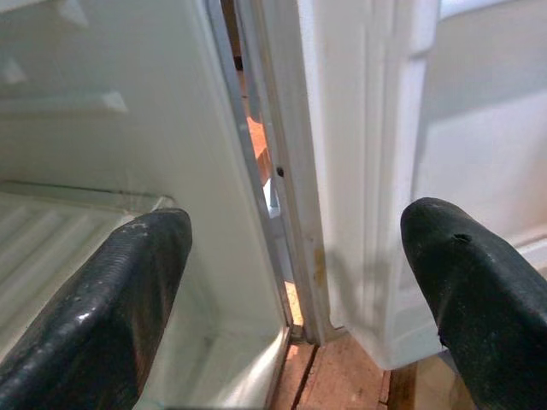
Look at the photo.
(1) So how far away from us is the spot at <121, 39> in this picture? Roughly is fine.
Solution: 238 mm
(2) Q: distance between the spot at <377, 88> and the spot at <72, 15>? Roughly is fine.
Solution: 208 mm
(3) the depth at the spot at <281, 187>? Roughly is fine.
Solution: 303 mm
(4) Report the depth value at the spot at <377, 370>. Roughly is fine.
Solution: 469 mm
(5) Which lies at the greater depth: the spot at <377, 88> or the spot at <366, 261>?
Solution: The spot at <366, 261>
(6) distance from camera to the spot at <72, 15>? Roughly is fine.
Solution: 234 mm
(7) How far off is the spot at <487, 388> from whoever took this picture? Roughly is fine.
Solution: 66 mm
